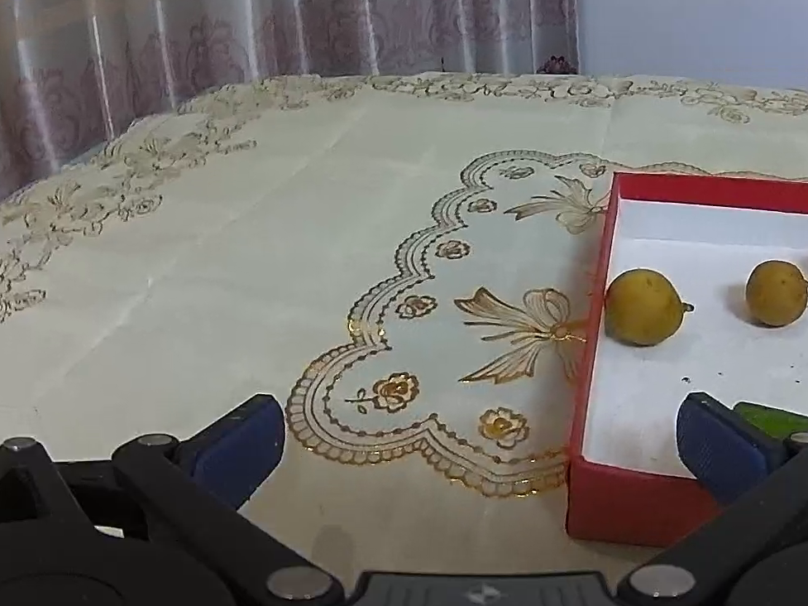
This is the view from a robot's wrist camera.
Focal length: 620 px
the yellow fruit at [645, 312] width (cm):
3
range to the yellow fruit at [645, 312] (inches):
9
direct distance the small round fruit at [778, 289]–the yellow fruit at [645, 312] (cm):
6
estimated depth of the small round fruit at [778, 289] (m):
0.23
